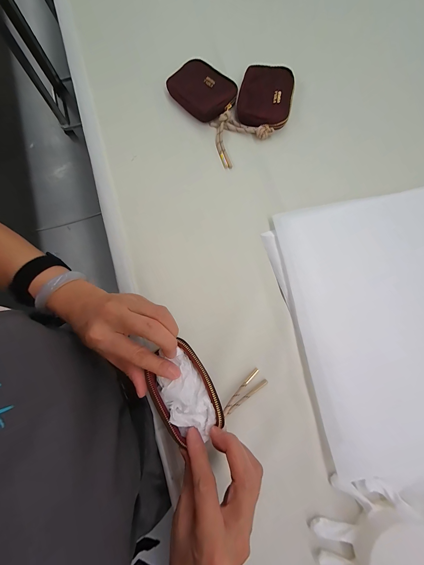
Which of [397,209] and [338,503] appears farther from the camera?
[397,209]

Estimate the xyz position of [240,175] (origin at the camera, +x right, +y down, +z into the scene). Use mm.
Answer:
(47, -177, 375)

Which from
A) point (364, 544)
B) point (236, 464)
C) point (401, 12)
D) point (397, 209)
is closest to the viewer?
point (236, 464)

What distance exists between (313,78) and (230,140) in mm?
533

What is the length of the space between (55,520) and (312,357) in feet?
1.003

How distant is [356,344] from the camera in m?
0.338

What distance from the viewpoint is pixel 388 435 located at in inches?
11.60

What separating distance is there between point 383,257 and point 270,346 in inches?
8.88

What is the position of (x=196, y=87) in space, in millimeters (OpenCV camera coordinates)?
(-26, -331, 386)

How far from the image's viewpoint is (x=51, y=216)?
1.382 m

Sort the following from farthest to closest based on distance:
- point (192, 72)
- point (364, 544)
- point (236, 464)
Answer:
point (192, 72)
point (364, 544)
point (236, 464)

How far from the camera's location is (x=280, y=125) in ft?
1.220

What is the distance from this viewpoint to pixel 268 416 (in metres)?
0.294

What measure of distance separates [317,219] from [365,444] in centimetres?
30.8

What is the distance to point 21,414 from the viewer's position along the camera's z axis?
0.460 ft

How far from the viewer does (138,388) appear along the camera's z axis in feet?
0.773

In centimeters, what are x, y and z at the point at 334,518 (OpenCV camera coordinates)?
(14.8, 28.5, 27.4)

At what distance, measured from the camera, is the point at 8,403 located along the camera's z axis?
0.453 feet

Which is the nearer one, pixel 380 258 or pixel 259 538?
pixel 259 538

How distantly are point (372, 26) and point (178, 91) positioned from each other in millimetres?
572

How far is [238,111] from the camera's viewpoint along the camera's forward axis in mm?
372

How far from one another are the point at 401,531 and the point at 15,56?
239.2 cm

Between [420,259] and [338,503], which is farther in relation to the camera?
[420,259]
